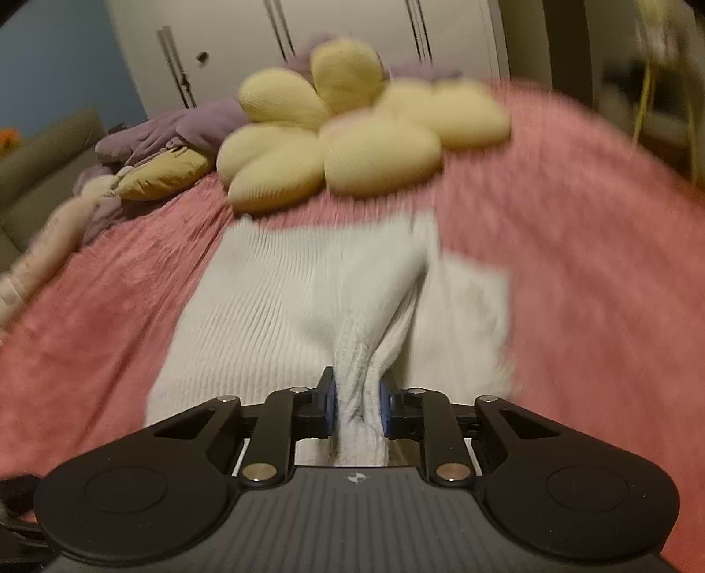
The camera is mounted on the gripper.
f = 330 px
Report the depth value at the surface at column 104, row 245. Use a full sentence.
The range from the camera to the surface at column 104, row 245 is 62.5 centimetres.
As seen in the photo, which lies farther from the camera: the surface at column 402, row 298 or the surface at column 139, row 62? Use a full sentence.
For the surface at column 402, row 298 versus the surface at column 139, row 62, the deeper object is the surface at column 139, row 62.
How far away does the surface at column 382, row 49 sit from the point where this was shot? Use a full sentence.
From the lens, the surface at column 382, row 49 is about 151.2 centimetres away.
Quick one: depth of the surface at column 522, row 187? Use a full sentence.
The estimated depth of the surface at column 522, row 187 from the camera is 30.1 centimetres.
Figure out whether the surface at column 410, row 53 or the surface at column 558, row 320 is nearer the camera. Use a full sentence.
Out of the surface at column 558, row 320 and the surface at column 410, row 53, closest to the camera is the surface at column 558, row 320.
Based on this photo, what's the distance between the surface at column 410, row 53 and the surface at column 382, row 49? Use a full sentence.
A string stretched from the surface at column 410, row 53 to the surface at column 382, row 49 would measure 16.9 centimetres.
